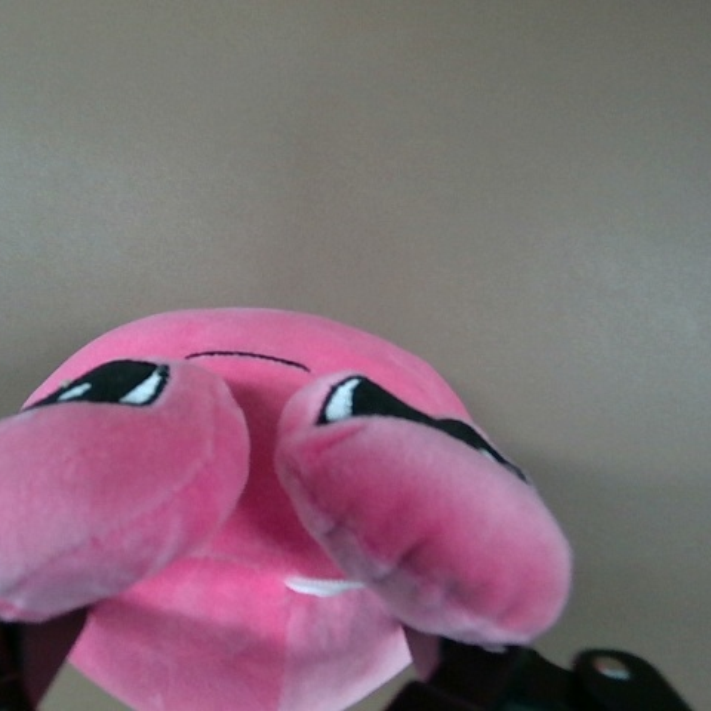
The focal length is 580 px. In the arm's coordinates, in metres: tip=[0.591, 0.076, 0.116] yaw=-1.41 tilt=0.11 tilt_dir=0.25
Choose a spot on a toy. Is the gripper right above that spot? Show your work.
Toy: pixel (259, 488)
Where the gripper would land: (250, 566)
Error right in the picture: about 0.005 m
Error up in the picture: about 0.029 m
Picture right, in the arm's axes = (cos(yaw), sin(yaw)) = (cos(-1.41), sin(-1.41)) = (0.160, -0.987)
Picture up, in the arm's axes = (-sin(yaw), cos(yaw)) = (0.987, 0.160)
Move = error right * picture right + error up * picture up = 0.005 * (0.160, -0.987) + 0.029 * (0.987, 0.160) = (0.029, 0.000) m
Goal = tip + move = (0.591, 0.076) + (0.029, 0.000) = (0.620, 0.076) m
Length of the move = sqrt(0.029^2 + 0.000^2) = 0.029 m
Lined up (within 0.02 m)? 0.029 >= 0.02, so no
